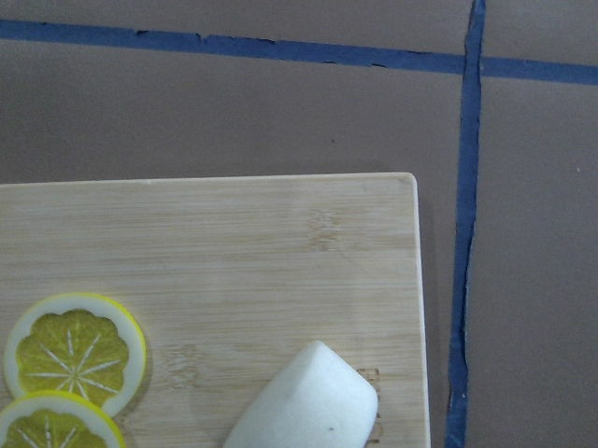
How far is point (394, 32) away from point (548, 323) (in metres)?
0.158

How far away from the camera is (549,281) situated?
0.675 ft

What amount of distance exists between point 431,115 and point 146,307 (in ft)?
0.522

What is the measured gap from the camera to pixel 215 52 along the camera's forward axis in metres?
0.212

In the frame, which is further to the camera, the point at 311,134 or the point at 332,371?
the point at 311,134

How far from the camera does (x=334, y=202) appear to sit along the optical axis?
19.1cm

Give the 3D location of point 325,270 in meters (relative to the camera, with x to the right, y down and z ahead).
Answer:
(0.011, 0.019, 0.189)

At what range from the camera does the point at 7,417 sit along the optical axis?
0.176m

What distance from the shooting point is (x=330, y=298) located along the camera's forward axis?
18.8 centimetres

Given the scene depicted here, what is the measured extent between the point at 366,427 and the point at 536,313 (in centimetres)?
10.5

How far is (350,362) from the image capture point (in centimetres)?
18.7

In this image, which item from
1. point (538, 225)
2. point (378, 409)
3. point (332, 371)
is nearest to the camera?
point (332, 371)

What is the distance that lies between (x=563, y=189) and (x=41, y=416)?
9.98 inches

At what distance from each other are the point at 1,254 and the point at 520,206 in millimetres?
238

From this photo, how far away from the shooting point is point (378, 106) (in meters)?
0.211

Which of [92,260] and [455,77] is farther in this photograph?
[455,77]

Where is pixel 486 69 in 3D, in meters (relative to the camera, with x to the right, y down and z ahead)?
(0.092, -0.077, 0.213)

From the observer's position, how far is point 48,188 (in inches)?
7.54

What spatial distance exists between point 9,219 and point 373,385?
0.572 feet

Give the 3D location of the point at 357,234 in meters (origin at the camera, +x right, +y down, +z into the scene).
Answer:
(0.025, 0.004, 0.190)

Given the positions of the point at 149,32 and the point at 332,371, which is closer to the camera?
the point at 332,371

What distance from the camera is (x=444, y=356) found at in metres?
0.202

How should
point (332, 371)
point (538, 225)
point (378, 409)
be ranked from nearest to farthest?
point (332, 371) < point (378, 409) < point (538, 225)
